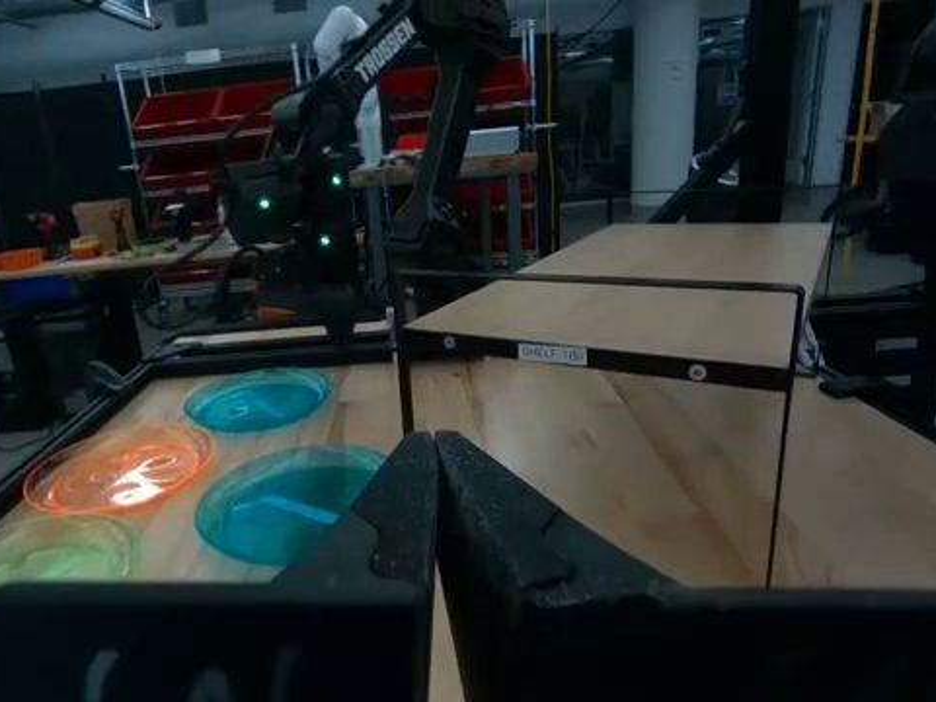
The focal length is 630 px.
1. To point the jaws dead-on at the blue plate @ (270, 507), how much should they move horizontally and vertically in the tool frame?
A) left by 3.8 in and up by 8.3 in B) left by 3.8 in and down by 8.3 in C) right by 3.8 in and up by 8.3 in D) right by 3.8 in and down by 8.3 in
B) left by 3.8 in and down by 8.3 in
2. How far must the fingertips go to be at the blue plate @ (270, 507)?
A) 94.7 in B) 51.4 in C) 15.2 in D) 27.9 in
C) 15.2 in
